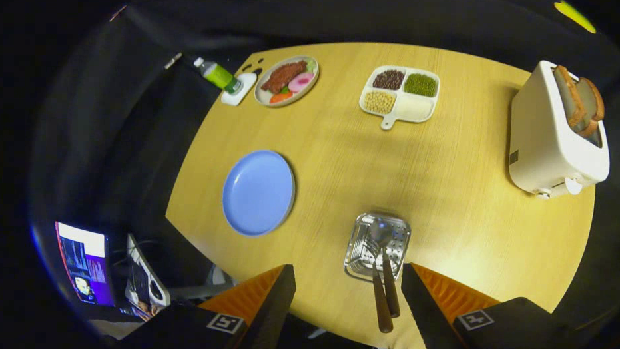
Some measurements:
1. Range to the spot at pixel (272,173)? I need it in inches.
18.8 inches
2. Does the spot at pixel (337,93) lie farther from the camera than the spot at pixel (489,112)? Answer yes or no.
yes
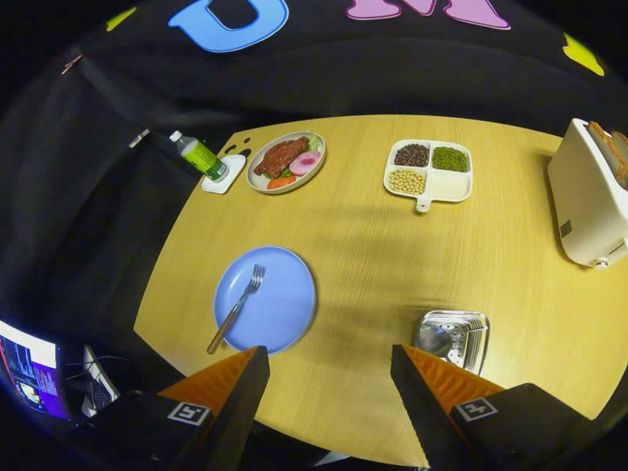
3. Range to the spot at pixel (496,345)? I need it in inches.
9.3 inches
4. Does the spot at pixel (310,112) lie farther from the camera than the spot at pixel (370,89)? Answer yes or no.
yes
